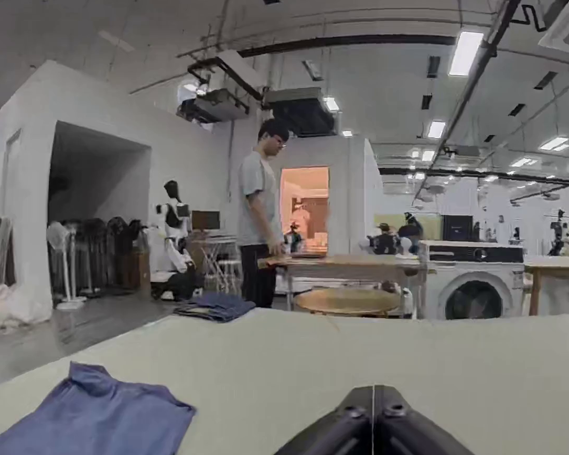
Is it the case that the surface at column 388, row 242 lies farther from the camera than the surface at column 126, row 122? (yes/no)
No
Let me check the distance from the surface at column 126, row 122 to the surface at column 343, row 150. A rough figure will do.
Approx. 4.4m
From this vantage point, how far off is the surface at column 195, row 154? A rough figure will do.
Approx. 5.9m
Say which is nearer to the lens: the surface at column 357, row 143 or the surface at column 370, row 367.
The surface at column 370, row 367
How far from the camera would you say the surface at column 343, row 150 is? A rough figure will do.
Approx. 6.5m
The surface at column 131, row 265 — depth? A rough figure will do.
Approx. 4.4m
